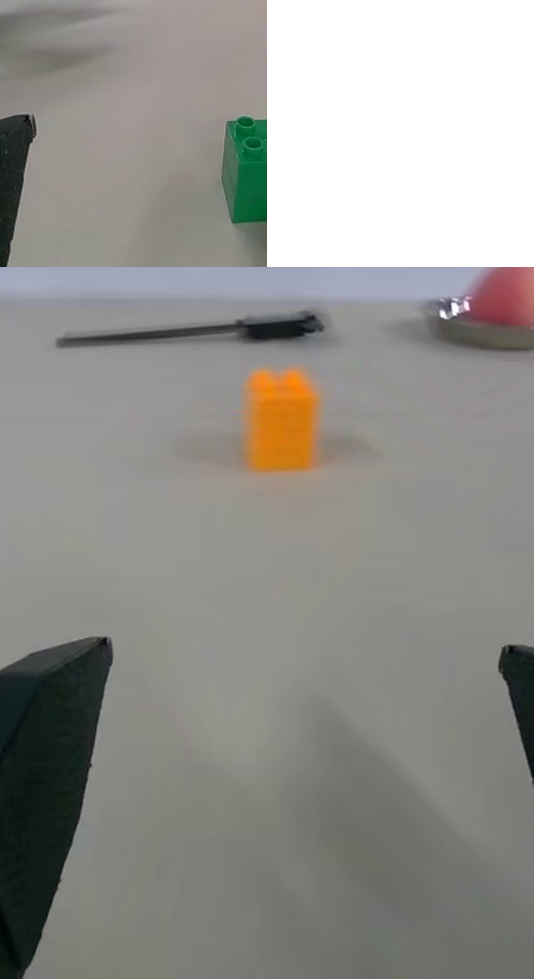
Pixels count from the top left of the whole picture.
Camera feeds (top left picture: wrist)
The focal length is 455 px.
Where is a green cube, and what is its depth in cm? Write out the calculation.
Location: (265, 168)
Opposite edges: (262, 120), (266, 221)
Span in pixels = √((266 − 262)² + (221 − 120)²) = 101 px
True span ≈ 4.8 cm
Depth = focal length × true span ÷ span in pixels = 455 × 4.8 ÷ 101 = 21.6 cm
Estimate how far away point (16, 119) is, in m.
0.095
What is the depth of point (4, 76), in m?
0.329
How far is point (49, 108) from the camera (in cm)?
29.5
